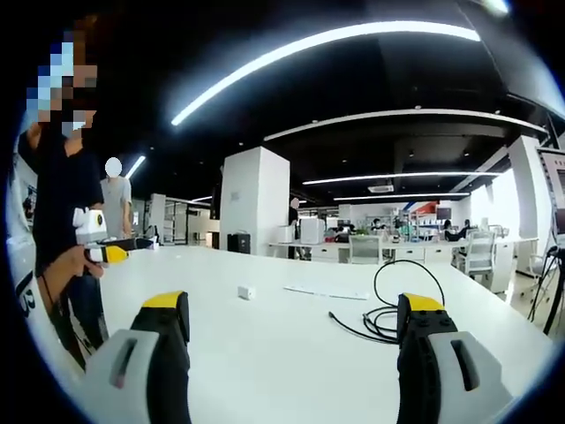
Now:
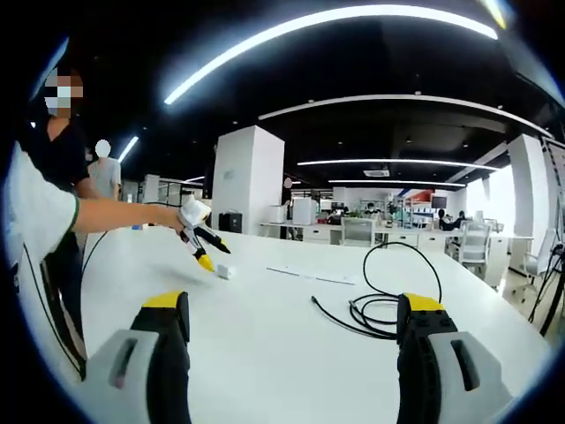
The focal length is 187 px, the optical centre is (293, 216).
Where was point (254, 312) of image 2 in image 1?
[278, 328]
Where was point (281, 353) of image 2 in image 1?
[307, 361]
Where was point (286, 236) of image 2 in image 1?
[294, 255]
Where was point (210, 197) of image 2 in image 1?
[218, 218]
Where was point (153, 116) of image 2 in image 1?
[159, 136]
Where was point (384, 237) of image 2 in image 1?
[391, 252]
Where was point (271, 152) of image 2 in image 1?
[277, 172]
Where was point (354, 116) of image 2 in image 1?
[357, 133]
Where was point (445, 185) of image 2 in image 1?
[449, 196]
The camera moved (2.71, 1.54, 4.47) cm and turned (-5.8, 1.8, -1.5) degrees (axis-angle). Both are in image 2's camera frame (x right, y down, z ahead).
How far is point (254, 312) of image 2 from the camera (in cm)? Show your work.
Match in image 1: (278, 328)
Lens distortion: too large to triangulate
Depth ≈ 32.9 cm
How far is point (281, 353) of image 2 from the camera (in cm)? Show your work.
Match in image 1: (307, 361)
Lens distortion: too large to triangulate
Depth ≈ 21.0 cm
